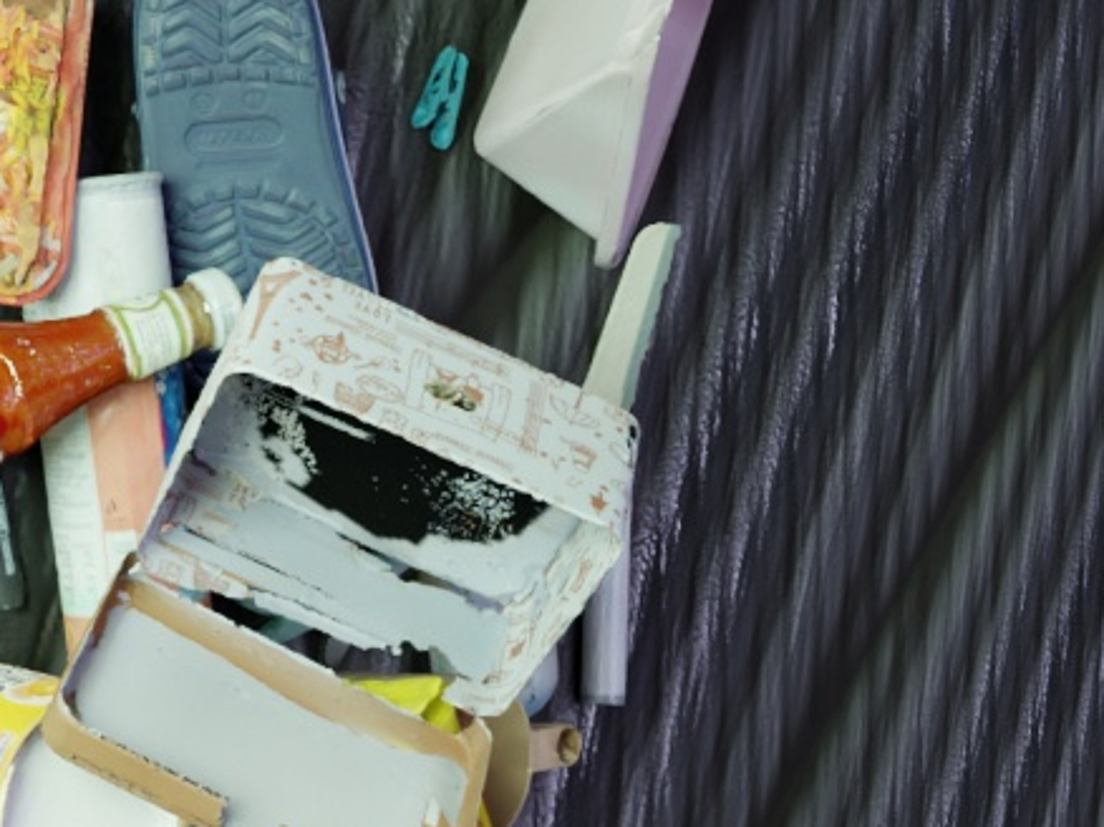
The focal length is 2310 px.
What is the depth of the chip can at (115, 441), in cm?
102.9
